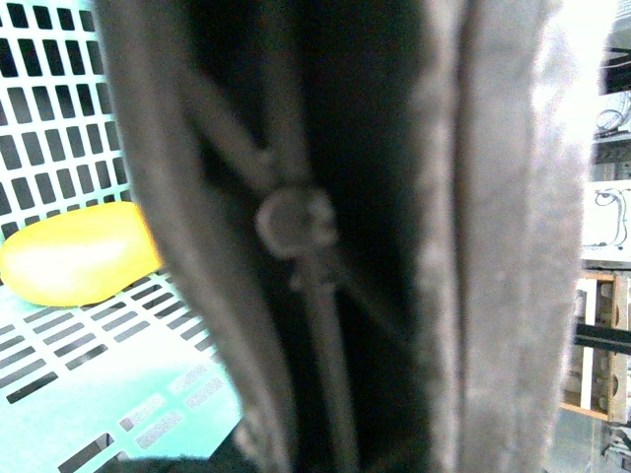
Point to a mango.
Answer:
(80,255)

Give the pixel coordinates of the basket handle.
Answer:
(61, 148)

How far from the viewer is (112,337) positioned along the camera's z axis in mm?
233
